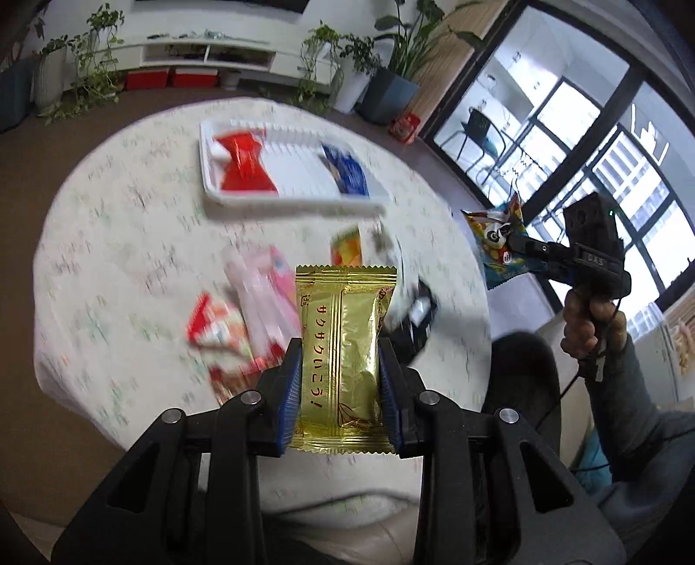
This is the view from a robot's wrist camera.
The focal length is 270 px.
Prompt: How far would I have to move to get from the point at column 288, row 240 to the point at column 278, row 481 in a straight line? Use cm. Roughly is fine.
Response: 24 cm.

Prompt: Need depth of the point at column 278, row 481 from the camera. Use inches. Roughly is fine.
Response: 6 in.

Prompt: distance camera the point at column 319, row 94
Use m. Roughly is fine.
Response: 2.04 m.

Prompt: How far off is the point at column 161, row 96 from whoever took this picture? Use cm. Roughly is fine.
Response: 135 cm.

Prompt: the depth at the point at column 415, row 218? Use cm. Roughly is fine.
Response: 45 cm.

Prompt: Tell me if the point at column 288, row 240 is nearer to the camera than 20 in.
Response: Yep.

